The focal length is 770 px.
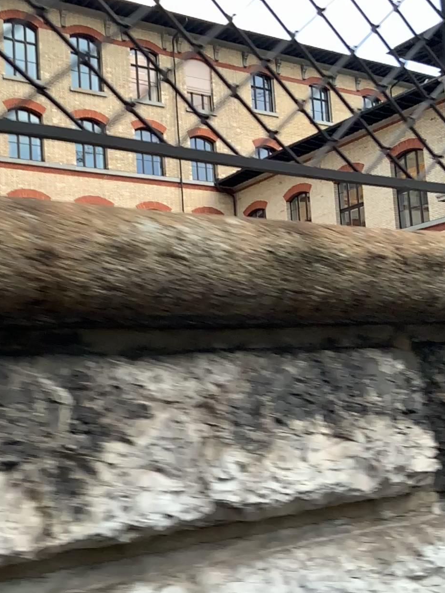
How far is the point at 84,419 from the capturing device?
1272mm

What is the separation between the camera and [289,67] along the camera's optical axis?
71.6 inches

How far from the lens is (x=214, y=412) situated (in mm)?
1433

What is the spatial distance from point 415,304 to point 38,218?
98 cm

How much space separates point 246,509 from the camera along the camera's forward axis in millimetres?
1452

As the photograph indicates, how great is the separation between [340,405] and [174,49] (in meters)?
0.83

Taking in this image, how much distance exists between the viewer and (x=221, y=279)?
136 cm

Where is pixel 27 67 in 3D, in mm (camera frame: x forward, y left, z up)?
(1406, 363, 427)

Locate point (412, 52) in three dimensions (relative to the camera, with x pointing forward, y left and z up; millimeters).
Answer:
(2047, -497, 640)

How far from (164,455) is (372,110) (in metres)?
1.08

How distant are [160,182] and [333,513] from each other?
2.62 feet

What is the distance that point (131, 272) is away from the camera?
1.25m

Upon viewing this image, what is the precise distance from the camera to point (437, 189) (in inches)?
80.6

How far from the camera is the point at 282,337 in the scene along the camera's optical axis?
164 cm

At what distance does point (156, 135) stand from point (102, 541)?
0.79 metres

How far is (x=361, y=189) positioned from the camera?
1857mm

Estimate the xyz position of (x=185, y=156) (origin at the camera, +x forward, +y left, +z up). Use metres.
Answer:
(1.58, 0.08, 0.29)

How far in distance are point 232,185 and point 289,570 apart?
79 cm
